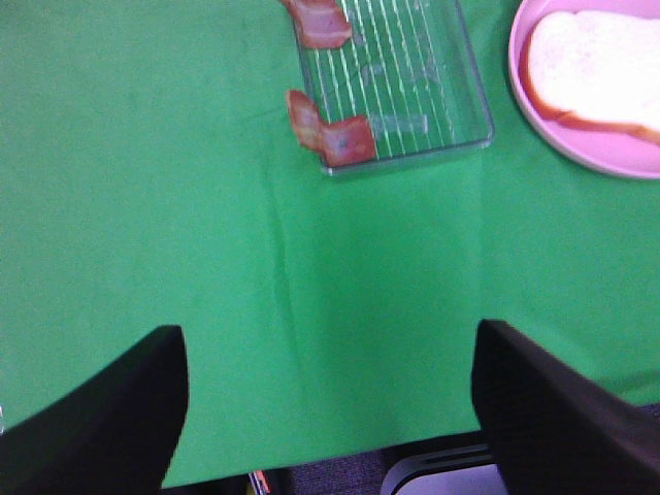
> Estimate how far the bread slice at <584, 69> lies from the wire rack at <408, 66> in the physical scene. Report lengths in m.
~0.140 m
